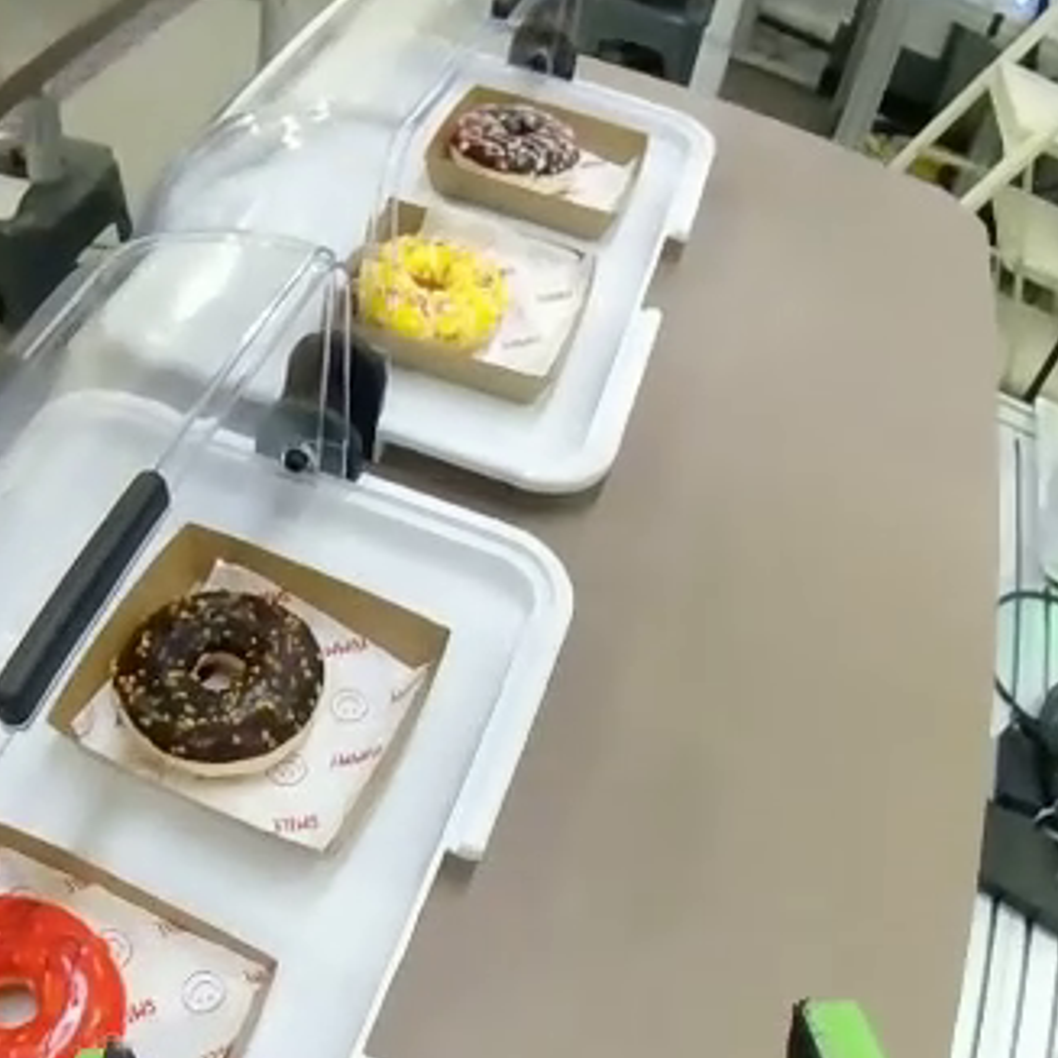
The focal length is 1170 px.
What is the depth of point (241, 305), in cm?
43.4
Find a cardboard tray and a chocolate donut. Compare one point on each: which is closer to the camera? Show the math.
Cardboard tray: at (606, 137), depth: about 81.2 cm
Chocolate donut: at (218, 677), depth: about 53.5 cm
Compare the depths: 53.5 < 81.2
Closer: chocolate donut
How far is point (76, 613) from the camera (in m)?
0.330
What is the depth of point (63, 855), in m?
0.467
